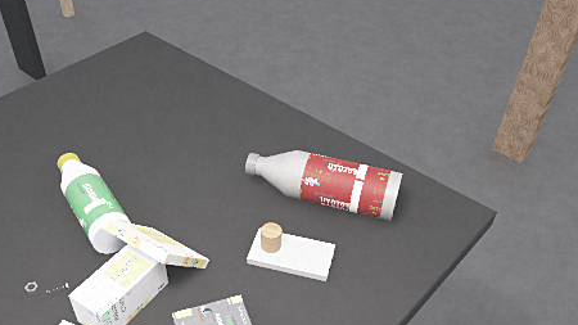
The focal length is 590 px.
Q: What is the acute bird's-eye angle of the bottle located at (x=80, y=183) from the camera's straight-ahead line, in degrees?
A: 36
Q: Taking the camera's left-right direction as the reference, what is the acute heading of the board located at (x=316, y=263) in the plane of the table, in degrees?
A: 14
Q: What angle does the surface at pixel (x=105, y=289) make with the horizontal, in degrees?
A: 0
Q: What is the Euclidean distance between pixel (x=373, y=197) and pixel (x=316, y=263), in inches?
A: 4.5
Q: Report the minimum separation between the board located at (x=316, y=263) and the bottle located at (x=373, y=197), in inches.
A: 2.3
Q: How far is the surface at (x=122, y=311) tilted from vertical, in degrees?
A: 0
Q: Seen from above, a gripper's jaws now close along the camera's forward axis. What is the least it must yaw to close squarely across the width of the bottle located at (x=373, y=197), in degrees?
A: 17
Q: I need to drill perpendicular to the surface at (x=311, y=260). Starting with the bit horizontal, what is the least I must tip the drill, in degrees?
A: 90
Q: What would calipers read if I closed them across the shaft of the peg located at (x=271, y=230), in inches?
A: 1.0
